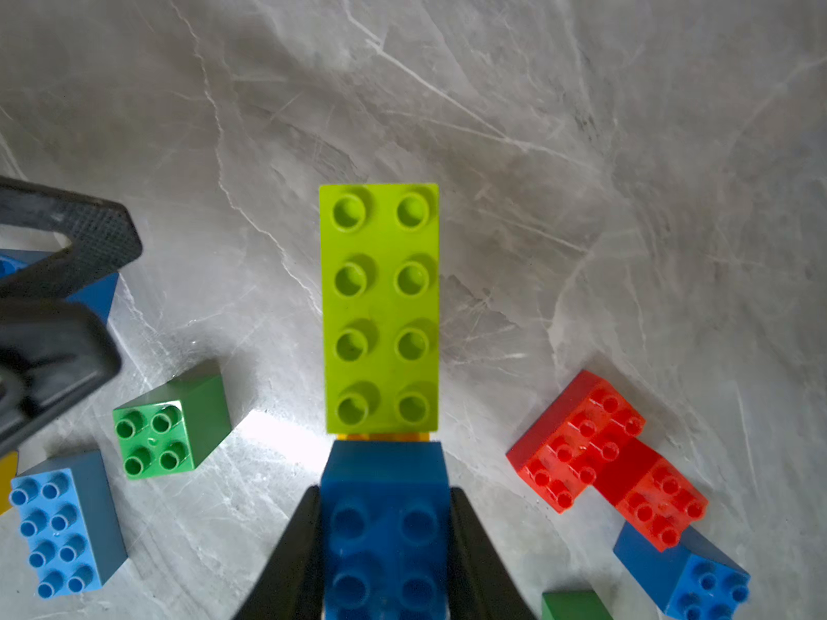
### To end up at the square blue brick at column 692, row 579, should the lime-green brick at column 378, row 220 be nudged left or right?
Right

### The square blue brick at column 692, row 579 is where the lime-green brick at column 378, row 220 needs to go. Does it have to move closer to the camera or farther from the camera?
Farther

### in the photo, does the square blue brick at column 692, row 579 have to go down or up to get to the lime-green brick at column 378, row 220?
Up

